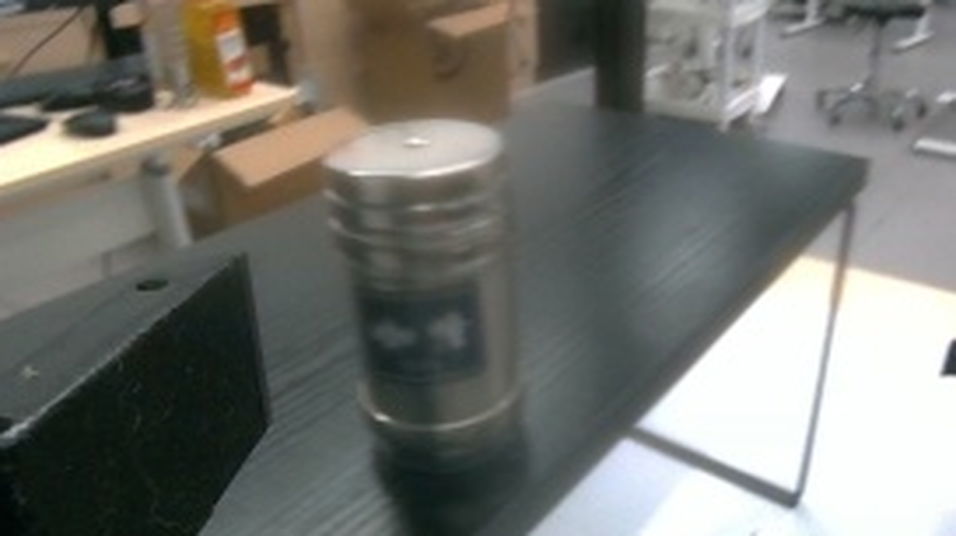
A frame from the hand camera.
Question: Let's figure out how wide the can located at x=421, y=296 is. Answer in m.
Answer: About 0.035 metres across.

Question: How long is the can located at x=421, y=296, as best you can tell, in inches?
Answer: It comes to about 3.1 inches.

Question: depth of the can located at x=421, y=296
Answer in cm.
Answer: About 16.6 centimetres.

